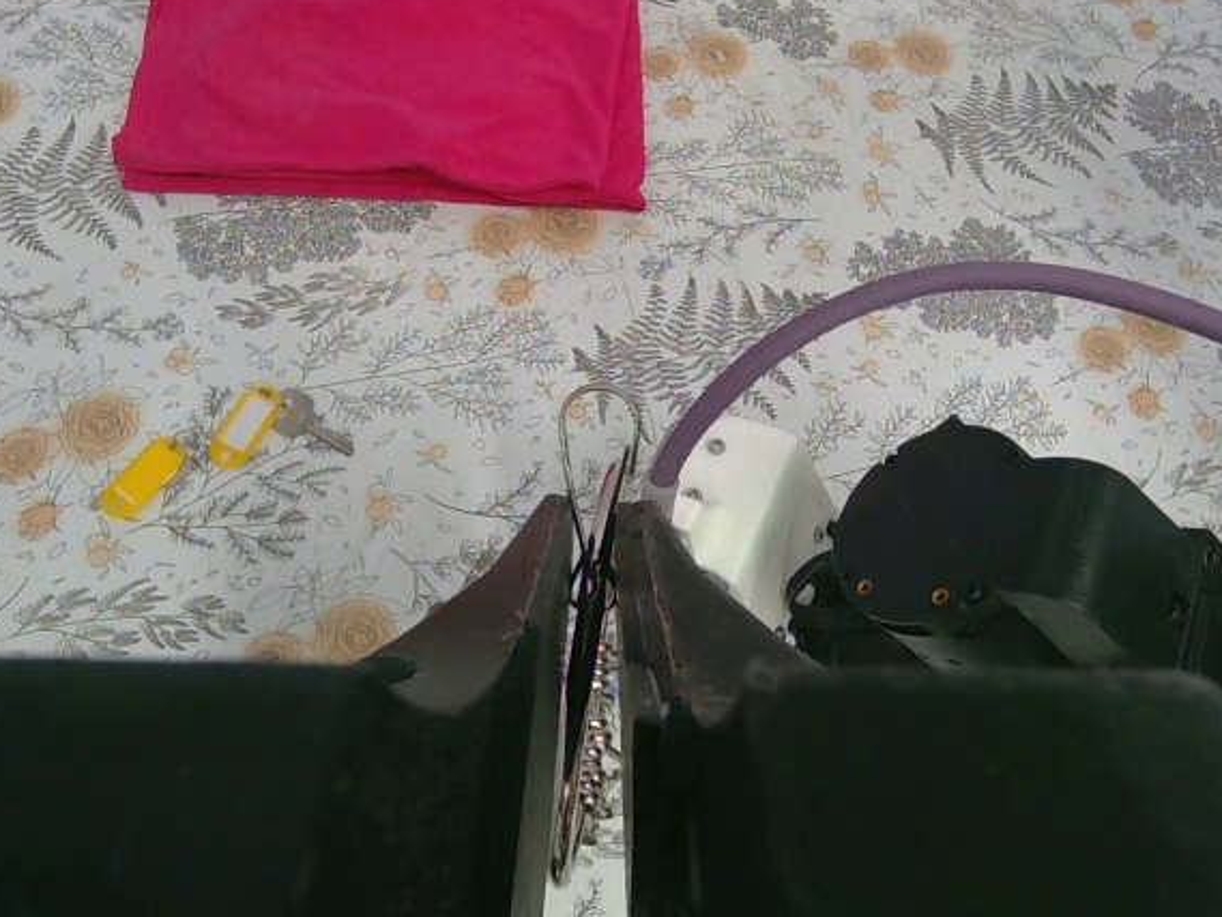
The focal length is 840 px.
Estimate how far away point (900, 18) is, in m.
0.587
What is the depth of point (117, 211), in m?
0.485
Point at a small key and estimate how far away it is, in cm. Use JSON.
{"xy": [297, 421], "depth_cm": 44.5}
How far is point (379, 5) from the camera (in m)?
0.528
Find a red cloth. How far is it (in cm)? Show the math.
Position in the image: (327, 59)
Edge pixels: (144, 52), (642, 72)
Span in pixels = √((642 - 144)² + (72 - 52)²) = 498 px
Real span ≈ 30.7 cm
Distance = focal length · real span / span in pixels = 840 · 30.7 / 498 = 51.8 cm
